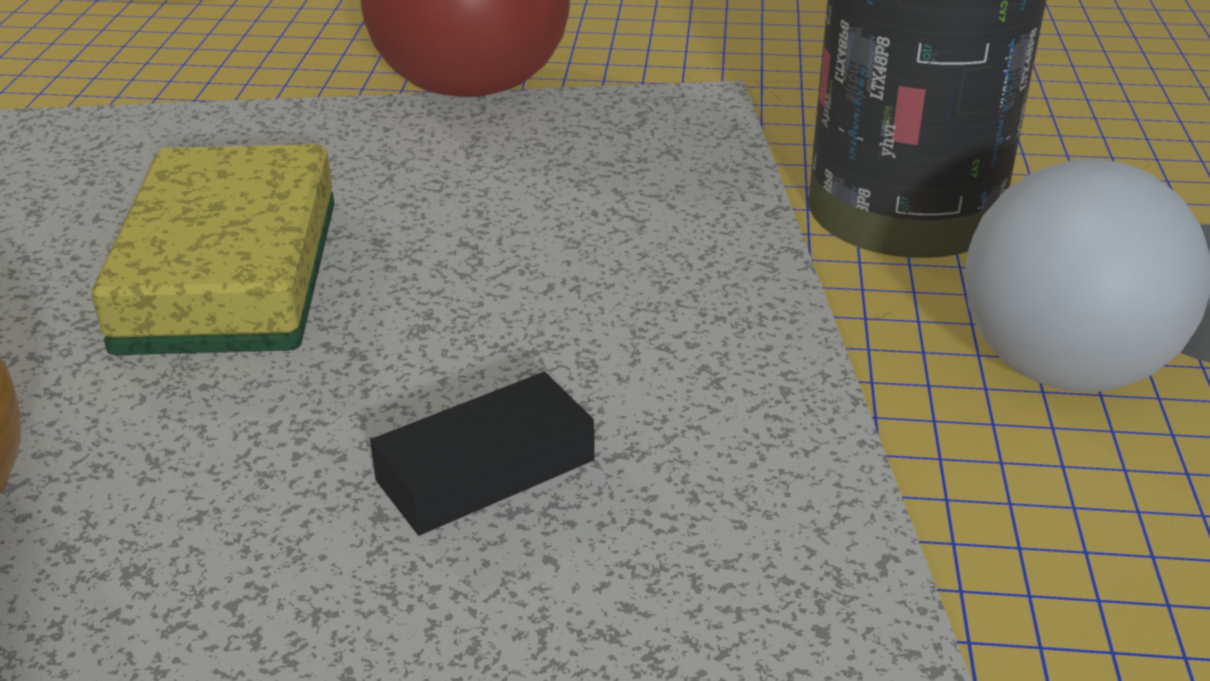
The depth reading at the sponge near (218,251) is 16.3 inches.
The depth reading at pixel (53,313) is 17.0 inches.
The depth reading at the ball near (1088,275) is 14.1 inches.
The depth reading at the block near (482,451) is 13.9 inches.
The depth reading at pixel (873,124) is 17.3 inches.
